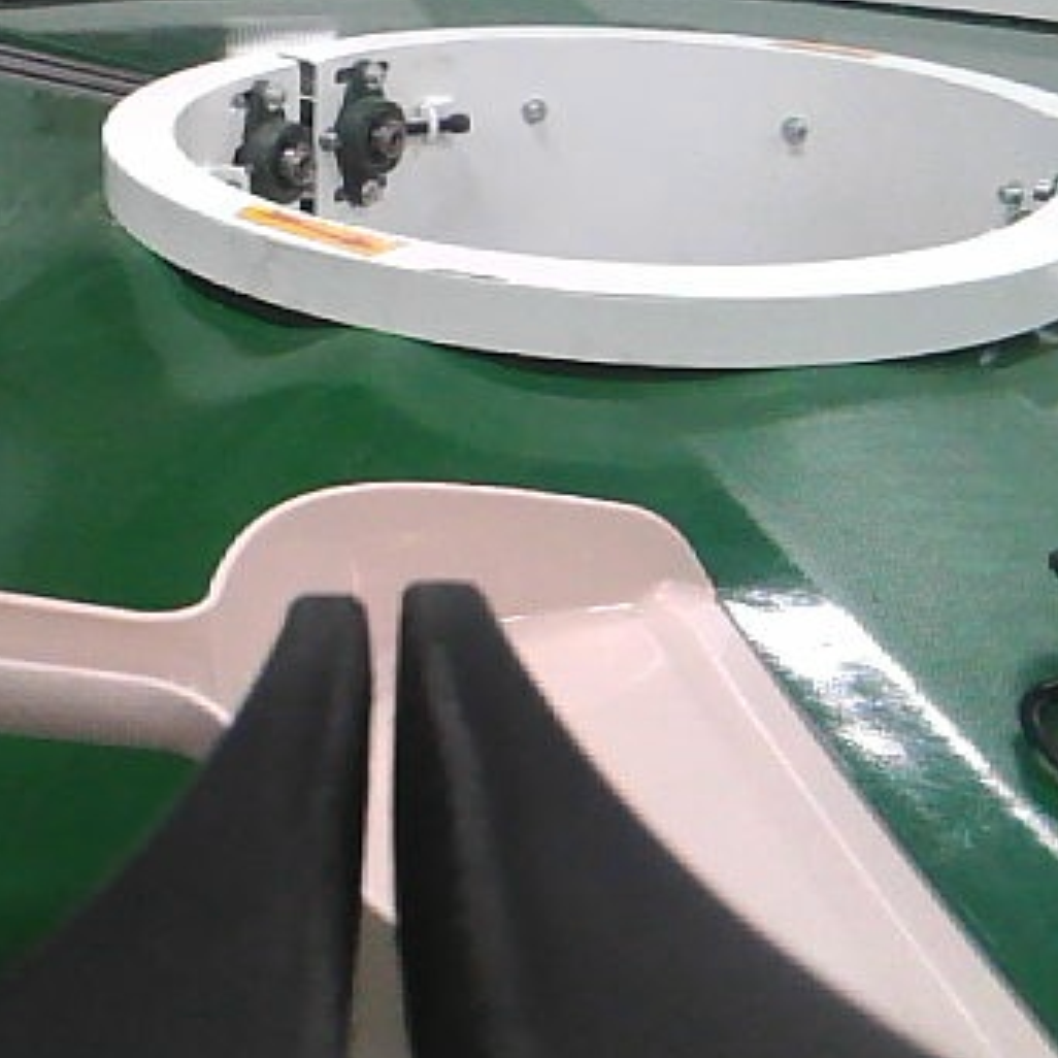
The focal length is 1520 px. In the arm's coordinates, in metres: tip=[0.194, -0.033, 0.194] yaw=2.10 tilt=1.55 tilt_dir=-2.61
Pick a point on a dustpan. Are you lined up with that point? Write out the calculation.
Dustpan: at (610, 651)
Going straight down, the gripper lands at: (379, 686)
Gap right in the image ≈ 0.071 m
Gap up in the image ≈ 0.263 m
Image right, in the arm's axes = (cos(yaw), sin(yaw)) = (cos(2.10), sin(2.10)) = (-0.505, 0.863)
Image up, in the arm's axes = (-sin(yaw), cos(yaw)) = (-0.863, -0.505)
Move = gap right × image right + gap up × image up = 0.071 × (-0.505, 0.863) + 0.263 × (-0.863, -0.505) = (-0.263, -0.072) m
Target = tip + move = (0.194, -0.033) + (-0.263, -0.072) = (-0.069, -0.105) m
Length of the move = √((-0.263)² + (-0.072)²) = 0.273 m
Lined up (within 0.02 m)? 0.273 ≥ 0.02, so no
